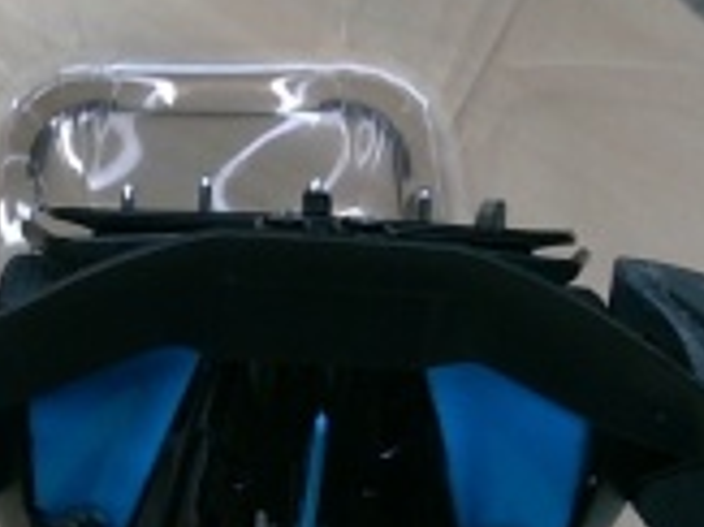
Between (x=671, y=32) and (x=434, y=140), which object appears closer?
(x=434, y=140)

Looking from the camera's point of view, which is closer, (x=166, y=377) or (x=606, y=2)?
(x=166, y=377)

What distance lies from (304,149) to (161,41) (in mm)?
55

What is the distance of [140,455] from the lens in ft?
0.269

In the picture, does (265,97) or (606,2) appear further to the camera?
(606,2)

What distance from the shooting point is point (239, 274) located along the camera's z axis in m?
0.075

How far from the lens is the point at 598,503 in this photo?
0.089 metres

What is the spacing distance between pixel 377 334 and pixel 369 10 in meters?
0.223

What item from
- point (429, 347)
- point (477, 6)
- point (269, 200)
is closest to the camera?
point (429, 347)

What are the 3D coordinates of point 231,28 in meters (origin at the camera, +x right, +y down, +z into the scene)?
(-0.036, -0.070, 0.276)

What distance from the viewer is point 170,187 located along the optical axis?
0.253 metres

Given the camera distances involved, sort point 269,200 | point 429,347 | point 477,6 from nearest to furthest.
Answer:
point 429,347, point 269,200, point 477,6

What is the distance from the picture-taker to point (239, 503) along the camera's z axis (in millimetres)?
89

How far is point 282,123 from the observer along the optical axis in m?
0.266

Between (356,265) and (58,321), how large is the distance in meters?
0.024

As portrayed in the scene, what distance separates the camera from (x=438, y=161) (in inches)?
10.52

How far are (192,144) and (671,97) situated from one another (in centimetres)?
13.8

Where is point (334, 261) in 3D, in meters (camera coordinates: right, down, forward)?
(-0.002, 0.000, 0.075)

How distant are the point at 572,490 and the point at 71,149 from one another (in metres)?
0.200

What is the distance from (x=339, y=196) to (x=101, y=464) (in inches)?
7.12

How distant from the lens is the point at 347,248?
7.5 cm

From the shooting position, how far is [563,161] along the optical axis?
272 millimetres

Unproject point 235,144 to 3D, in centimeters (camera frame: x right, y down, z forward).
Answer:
(-3.3, -3.3, 26.1)
